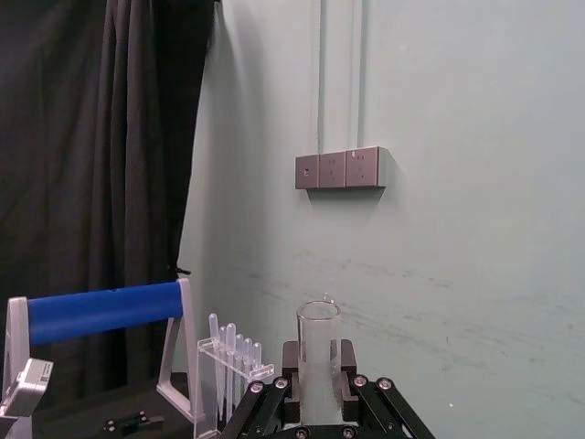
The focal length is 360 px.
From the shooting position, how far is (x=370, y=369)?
0.841m

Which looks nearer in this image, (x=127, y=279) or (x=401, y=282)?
(x=401, y=282)

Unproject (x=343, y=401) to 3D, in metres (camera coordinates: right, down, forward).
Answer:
(0.019, 0.071, 0.144)

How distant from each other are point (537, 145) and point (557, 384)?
1.275ft

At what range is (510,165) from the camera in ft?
2.043

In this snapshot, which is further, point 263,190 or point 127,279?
point 263,190

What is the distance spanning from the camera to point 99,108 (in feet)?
3.511

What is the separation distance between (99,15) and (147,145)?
0.520 metres

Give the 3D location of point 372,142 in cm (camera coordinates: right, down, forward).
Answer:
(17.8, -19.3, 83.7)

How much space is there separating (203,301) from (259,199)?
53.6cm

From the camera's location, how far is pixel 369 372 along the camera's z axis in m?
0.843

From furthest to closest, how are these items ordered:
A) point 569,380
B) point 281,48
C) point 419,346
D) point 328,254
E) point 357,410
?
point 281,48 → point 328,254 → point 419,346 → point 569,380 → point 357,410

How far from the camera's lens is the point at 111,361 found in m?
1.079

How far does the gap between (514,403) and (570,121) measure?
1.573ft

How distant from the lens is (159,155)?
1042mm

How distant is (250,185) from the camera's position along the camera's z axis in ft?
3.936

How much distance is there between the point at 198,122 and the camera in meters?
1.467

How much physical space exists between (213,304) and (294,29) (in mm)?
986

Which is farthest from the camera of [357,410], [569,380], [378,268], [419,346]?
[378,268]

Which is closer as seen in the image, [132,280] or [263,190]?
[132,280]

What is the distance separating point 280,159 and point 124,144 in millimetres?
455

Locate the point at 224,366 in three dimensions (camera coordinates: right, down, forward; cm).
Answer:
(-12.6, 24.8, 63.1)

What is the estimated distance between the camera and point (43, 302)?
56.7 cm
